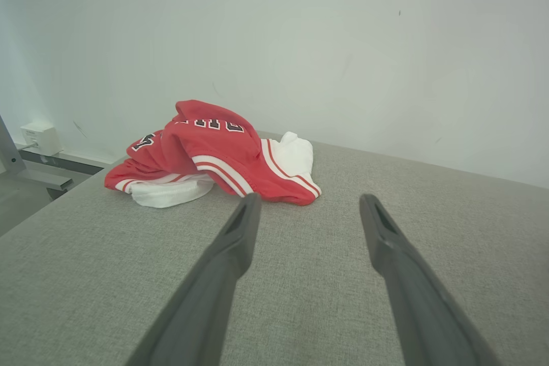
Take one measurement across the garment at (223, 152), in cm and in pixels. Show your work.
Real size ~ 24.1 cm
Opposite edges: (128, 154), (312, 151)
Apparent size = sqrt((312 - 128)**2 + (154 - 151)**2) = 184 px
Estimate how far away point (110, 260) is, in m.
0.209
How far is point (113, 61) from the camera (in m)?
0.625
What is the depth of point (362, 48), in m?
0.538
